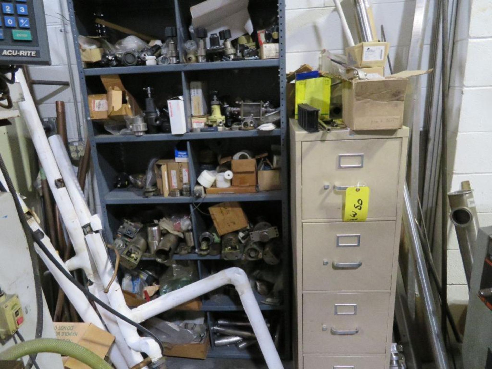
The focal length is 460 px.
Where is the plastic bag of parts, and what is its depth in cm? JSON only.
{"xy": [176, 331], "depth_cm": 232.2}
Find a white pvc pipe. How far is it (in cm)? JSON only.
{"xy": [52, 177], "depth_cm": 197.4}
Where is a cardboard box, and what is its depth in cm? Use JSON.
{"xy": [376, 102], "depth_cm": 159.1}
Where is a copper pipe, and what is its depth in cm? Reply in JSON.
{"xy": [49, 209], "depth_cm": 222.8}
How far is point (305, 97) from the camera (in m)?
1.816
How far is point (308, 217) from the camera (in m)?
1.747
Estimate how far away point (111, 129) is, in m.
2.109
